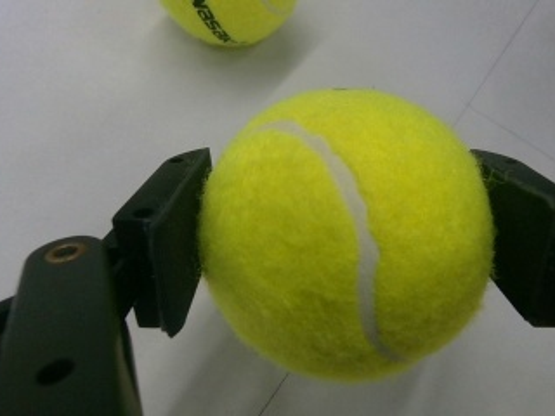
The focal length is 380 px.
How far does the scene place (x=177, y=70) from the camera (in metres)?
0.175

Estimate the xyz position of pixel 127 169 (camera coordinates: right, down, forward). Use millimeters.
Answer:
(-58, -15, 153)

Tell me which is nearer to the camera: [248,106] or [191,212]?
[191,212]

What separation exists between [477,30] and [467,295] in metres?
0.191

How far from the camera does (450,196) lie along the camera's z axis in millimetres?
71

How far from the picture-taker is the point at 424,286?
69mm

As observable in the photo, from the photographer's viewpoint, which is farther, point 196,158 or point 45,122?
point 45,122

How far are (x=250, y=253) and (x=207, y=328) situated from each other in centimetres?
6.3

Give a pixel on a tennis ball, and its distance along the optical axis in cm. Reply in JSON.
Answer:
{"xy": [347, 234], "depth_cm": 6.9}

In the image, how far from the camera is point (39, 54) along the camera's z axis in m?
0.174

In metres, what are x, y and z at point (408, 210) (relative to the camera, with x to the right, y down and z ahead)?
(0.025, 0.000, 0.068)

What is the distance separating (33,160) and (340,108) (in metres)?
0.129

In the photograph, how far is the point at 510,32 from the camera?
0.667 feet

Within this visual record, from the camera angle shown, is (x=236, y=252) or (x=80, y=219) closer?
(x=236, y=252)

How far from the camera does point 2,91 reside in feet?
0.540

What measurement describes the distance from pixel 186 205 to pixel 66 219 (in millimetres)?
75

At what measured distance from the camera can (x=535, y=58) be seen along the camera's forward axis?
0.643ft

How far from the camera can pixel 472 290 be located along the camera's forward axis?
0.074 meters
